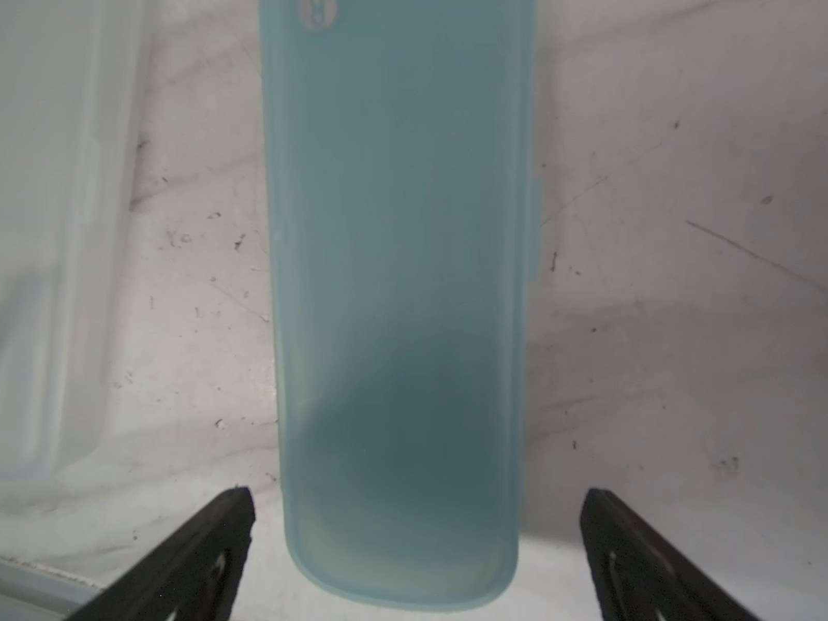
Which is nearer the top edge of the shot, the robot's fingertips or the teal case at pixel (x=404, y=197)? the teal case at pixel (x=404, y=197)
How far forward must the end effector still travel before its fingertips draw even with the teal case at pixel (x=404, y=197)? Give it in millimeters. 47
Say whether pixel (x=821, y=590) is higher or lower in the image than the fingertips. lower
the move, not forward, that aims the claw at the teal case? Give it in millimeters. 6 to the left / 69 up
